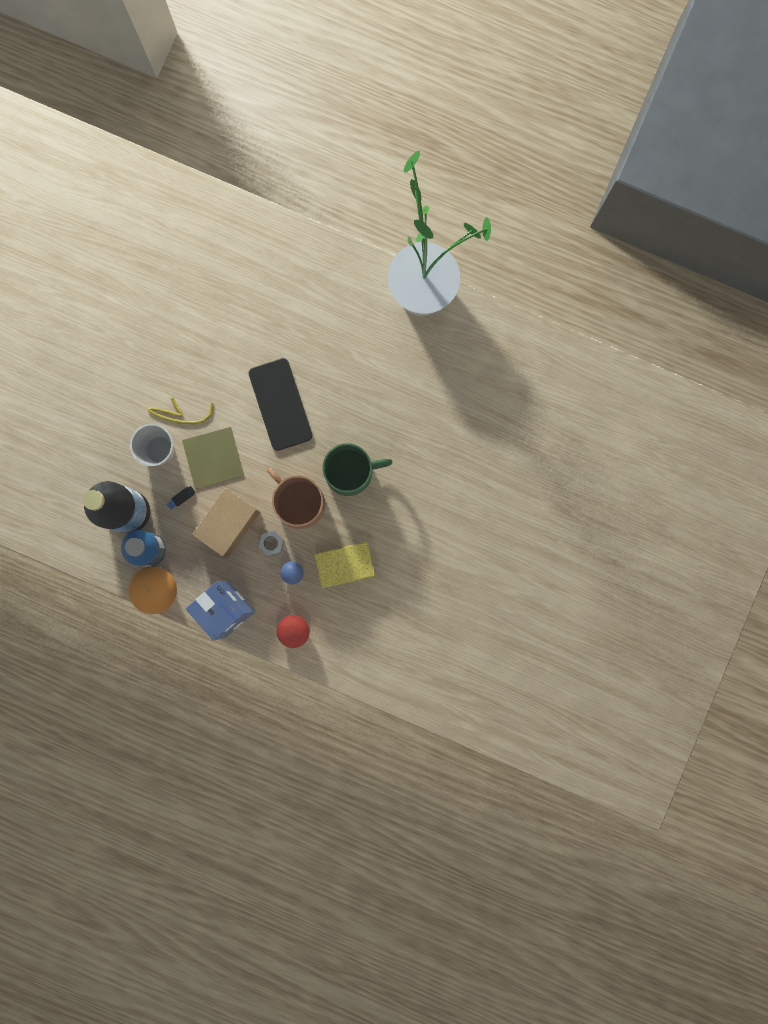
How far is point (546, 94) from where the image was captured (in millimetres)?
3437

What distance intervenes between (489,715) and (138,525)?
68.5cm

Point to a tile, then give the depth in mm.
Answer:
(213,457), 2431 mm

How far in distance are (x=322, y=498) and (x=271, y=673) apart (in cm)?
110.9

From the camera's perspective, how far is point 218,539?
234.2cm

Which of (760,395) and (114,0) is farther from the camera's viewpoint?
(760,395)

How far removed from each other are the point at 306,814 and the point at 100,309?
1.430m

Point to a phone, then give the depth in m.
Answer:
(280, 404), 2.432 m

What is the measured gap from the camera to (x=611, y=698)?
94.87 inches

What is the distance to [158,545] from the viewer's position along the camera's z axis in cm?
234.8

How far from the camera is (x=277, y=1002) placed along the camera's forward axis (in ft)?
10.854

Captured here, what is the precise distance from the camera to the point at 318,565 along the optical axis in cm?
239.1

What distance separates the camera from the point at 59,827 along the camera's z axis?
3.333 meters

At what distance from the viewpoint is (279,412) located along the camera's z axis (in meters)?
2.431

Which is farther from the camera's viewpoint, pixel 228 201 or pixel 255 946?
pixel 255 946

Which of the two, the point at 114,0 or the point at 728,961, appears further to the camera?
the point at 728,961

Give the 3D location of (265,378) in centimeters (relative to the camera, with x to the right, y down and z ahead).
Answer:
(-20.7, -23.3, 243.4)

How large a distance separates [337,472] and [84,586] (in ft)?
3.816

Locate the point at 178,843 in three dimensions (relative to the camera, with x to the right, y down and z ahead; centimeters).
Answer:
(-49.1, 79.2, 333.0)
